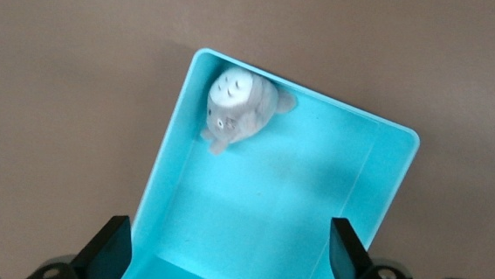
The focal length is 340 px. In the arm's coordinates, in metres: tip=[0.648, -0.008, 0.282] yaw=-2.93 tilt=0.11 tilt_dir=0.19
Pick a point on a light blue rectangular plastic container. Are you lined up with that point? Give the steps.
Light blue rectangular plastic container: at (232, 225)
Going straight down, the gripper lands at: (267, 136)
Error right in the picture ≈ -0.052 m
Error up in the picture ≈ -0.126 m
Picture right, in the arm's axes = (cos(yaw), sin(yaw)) = (cos(-2.93), sin(-2.93)) = (-0.978, -0.210)
Picture up, in the arm's axes = (-sin(yaw), cos(yaw)) = (0.210, -0.978)
Move = error right · picture right + error up · picture up = -0.052 · (-0.978, -0.210) + (-0.126) · (0.210, -0.978) = (0.024, 0.134) m
New position = tip + move = (0.648, -0.008) + (0.024, 0.134) = (0.672, 0.126) m
Distance to move = √(0.024² + 0.134²) = 0.136 m
Lined up (within 0.02 m)? 0.136 ≥ 0.02, so no
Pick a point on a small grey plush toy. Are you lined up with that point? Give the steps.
Small grey plush toy: at (244, 100)
Going straight down, the gripper lands at: (267, 136)
Error right in the picture ≈ -0.020 m
Error up in the picture ≈ 0.053 m
Picture right, in the arm's axes = (cos(yaw), sin(yaw)) = (cos(-2.93), sin(-2.93)) = (-0.978, -0.210)
Picture up, in the arm's axes = (-sin(yaw), cos(yaw)) = (0.210, -0.978)
Move = error right · picture right + error up · picture up = -0.020 · (-0.978, -0.210) + 0.053 · (0.210, -0.978) = (0.031, -0.048) m
New position = tip + move = (0.648, -0.008) + (0.031, -0.048) = (0.679, -0.056) m
Distance to move = √(0.031² + (-0.048)²) = 0.057 m
Lined up (within 0.02 m)? 0.057 ≥ 0.02, so no
